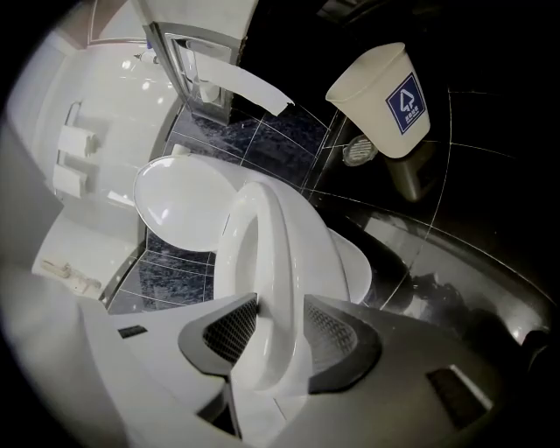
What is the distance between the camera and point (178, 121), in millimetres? 444
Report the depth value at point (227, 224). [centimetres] 44.6
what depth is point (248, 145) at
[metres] 0.630
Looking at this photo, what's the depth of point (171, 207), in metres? 0.417
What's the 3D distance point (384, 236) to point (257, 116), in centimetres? 80.9
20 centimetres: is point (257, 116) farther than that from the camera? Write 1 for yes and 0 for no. 1
